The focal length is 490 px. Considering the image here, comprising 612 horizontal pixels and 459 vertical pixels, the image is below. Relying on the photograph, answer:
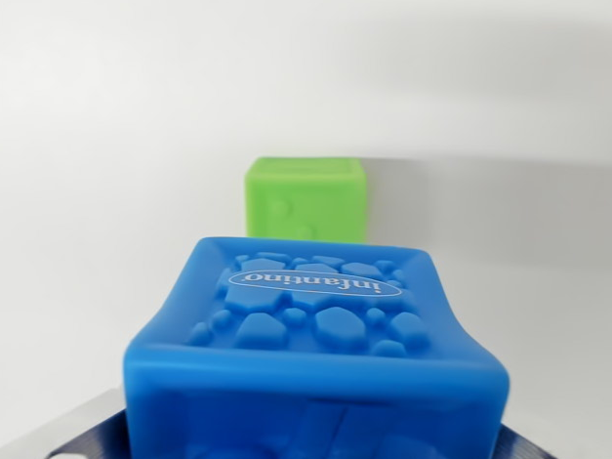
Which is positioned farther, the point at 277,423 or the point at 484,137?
the point at 484,137

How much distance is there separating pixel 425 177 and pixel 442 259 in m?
0.048

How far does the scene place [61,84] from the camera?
0.833 ft

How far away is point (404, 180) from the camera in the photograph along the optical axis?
0.263 metres

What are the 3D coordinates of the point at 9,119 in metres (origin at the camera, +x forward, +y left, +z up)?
(0.259, 0.153, 0.057)

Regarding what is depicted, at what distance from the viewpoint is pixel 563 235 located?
270mm

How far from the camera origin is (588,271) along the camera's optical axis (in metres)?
0.275

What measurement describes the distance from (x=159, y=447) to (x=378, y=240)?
206 millimetres

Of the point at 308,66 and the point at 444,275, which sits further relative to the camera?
the point at 444,275

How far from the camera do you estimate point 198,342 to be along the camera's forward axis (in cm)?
7.6

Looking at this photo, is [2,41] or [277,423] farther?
[2,41]

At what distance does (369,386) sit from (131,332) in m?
0.249

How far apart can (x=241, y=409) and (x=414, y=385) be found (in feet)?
0.085

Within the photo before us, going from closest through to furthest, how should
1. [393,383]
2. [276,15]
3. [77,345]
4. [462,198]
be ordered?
[393,383] → [276,15] → [462,198] → [77,345]

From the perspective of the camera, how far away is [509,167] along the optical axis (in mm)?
260

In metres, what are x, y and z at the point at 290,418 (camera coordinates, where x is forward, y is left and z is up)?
(0.074, 0.002, -0.028)

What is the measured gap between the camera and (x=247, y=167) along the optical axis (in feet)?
0.864

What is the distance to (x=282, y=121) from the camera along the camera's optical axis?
25.6 centimetres

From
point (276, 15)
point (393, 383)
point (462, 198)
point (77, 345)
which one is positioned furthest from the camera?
point (77, 345)

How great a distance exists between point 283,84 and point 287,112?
0.014 metres

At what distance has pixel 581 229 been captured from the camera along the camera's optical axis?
0.881 ft

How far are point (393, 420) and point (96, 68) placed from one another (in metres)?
0.239

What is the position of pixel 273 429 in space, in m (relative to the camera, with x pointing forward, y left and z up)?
(0.075, 0.005, -0.030)
